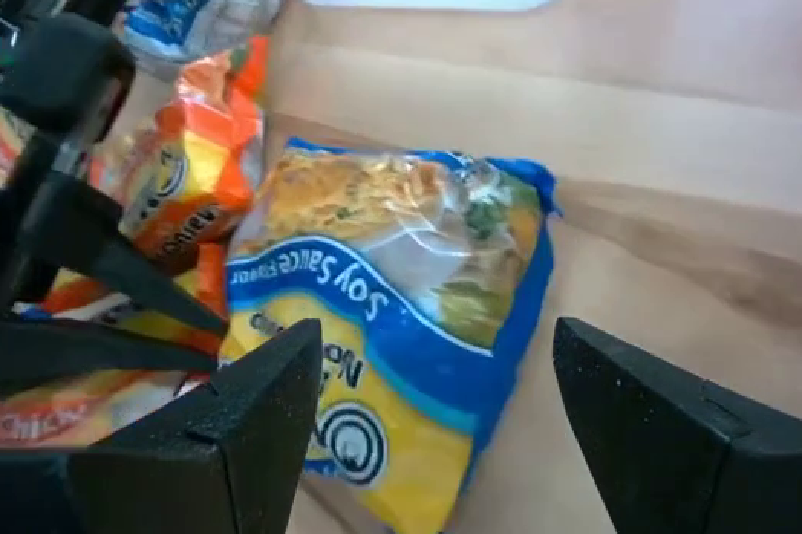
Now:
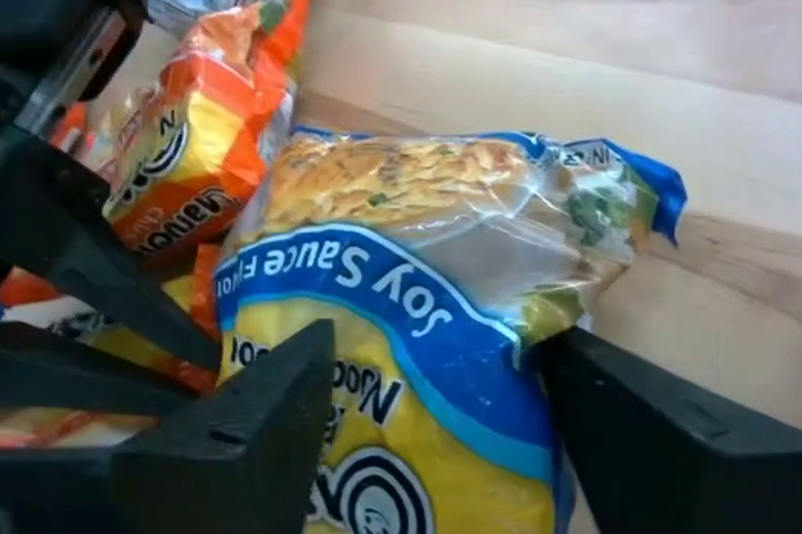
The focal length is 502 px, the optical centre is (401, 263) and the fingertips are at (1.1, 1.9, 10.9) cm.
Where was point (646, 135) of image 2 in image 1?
[528, 123]
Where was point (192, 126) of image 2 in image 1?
[189, 158]
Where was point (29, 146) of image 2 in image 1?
[70, 185]
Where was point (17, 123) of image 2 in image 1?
[53, 167]
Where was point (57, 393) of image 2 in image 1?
[107, 363]
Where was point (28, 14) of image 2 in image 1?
[56, 92]
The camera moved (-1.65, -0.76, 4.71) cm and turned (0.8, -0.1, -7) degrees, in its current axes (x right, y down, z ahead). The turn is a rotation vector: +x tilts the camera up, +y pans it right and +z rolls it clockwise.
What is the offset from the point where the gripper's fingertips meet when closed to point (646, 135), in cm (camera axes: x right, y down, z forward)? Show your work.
In image 1: (528, 123)
Lens distortion: small
With the camera's turn undone = (528, 123) rotated by (-0.8, 0.1, 7) degrees = (544, 147)
Parallax in x = 544 − 646 = -102 px
Pixels from centre = 544 − 401 = 143 px
Depth = (focal length × move right − pixels from centre × move ahead) ÷ parallax = (502 × (-1.65) − 143 × 4.71) ÷ (-102) = (-828.3 − 673.53) ÷ (-102) = -1501.83 ÷ (-102) = 14.7 cm
Right of the camera = (x − centre x) × depth ÷ focal length = (646 − 401) × 14.7 ÷ 502 = 7.2 cm
Down from the camera = (y − centre y) × depth ÷ focal length = (135 − 263) × 14.7 ÷ 502 = -3.7 cm
Offset = (right, down, depth) − fingertips = (7.2, -3.7, 14.7) − (1.1, 1.9, 10.9) = (6.1, -5.6, 3.8) cm
Between the fingers? no
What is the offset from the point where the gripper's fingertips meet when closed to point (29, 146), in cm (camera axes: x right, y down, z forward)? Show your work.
In image 1: (70, 185)
Lens distortion: small
With the camera's turn undone = (70, 185) rotated by (-0.8, 0.1, 7) degrees = (84, 153)
Parallax in x = 84 − 29 = 55 px
Pixels from centre = 84 − 401 = -317 px
Depth = (focal length × move right − pixels from centre × move ahead) ÷ parallax = (502 × (-1.65) − (-317) × 4.71) ÷ 55 = (-828.3 − (-1493.07)) ÷ 55 = 664.77 ÷ 55 = 12.1 cm
Right of the camera ≈ -9.1 cm
Down from the camera ≈ -2.9 cm
Offset = (right, down, depth) − fingertips = (-9.1, -2.9, 12.1) − (1.1, 1.9, 10.9) = (-10.2, -4.8, 1.2) cm
Between the fingers? no
